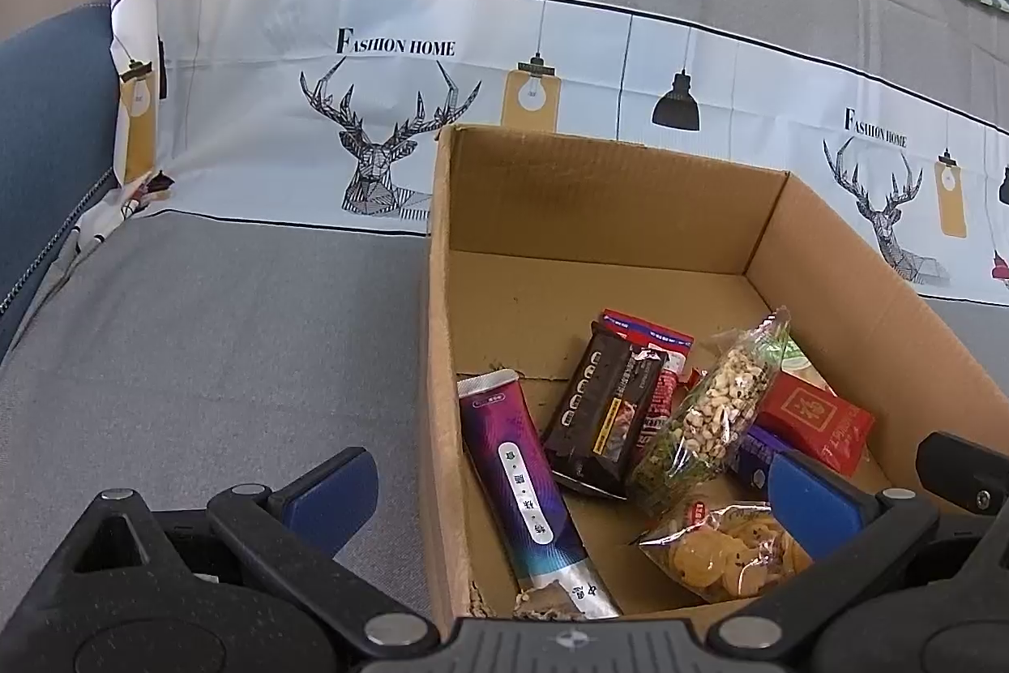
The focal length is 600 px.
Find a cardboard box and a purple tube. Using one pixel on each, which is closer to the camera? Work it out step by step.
Cardboard box: at (550, 230), depth ≈ 45.4 cm
Purple tube: at (545, 548), depth ≈ 25.2 cm
Depths: 25.2 < 45.4
Closer: purple tube
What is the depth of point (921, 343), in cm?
32.6
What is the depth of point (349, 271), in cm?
44.3
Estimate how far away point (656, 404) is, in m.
0.322
